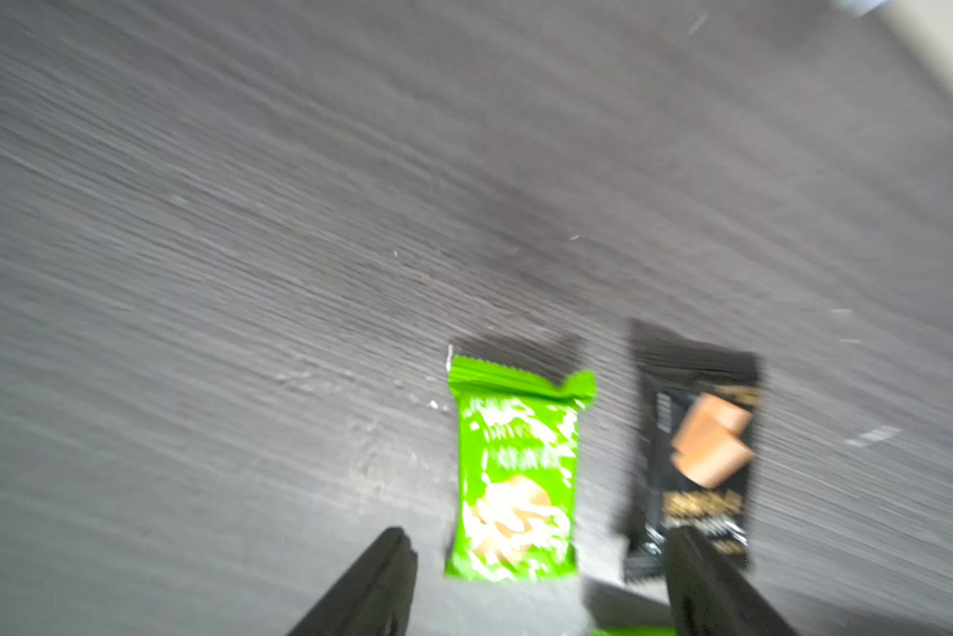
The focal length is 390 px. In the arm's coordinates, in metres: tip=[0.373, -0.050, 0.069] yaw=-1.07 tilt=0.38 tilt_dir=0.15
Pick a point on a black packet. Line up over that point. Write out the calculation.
Black packet: pixel (689, 370)
Spot straight below the gripper: (511, 469)
Gap right in the picture ≈ 0.070 m
Gap up in the picture ≈ 0.030 m
Picture right, in the arm's axes = (cos(yaw), sin(yaw)) = (cos(-1.07), sin(-1.07)) = (0.480, -0.877)
Picture up, in the arm's axes = (-sin(yaw), cos(yaw)) = (0.877, 0.480)
Move = gap right * picture right + gap up * picture up = 0.070 * (0.480, -0.877) + 0.030 * (0.877, 0.480) = (0.060, -0.047) m
Target = tip + move = (0.373, -0.050) + (0.060, -0.047) = (0.433, -0.097) m
Distance to move = sqrt(0.060^2 + (-0.047)^2) = 0.076 m
Lined up before moving (within 0.02 m)? 0.076 >= 0.02, so no
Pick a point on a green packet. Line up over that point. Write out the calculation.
Green packet: pixel (516, 415)
Spot straight below the gripper: (511, 469)
Gap right in the picture ≈ 0.002 m
Gap up in the picture ≈ 0.018 m
Picture right, in the arm's axes = (cos(yaw), sin(yaw)) = (cos(-1.07), sin(-1.07)) = (0.480, -0.877)
Picture up, in the arm's axes = (-sin(yaw), cos(yaw)) = (0.877, 0.480)
Move = gap right * picture right + gap up * picture up = 0.002 * (0.480, -0.877) + 0.018 * (0.877, 0.480) = (0.017, 0.007) m
Target = tip + move = (0.373, -0.050) + (0.017, 0.007) = (0.390, -0.043) m
Distance to move = sqrt(0.017^2 + 0.007^2) = 0.018 m
Lined up before moving (within 0.02 m)? 0.018 < 0.02, so yes
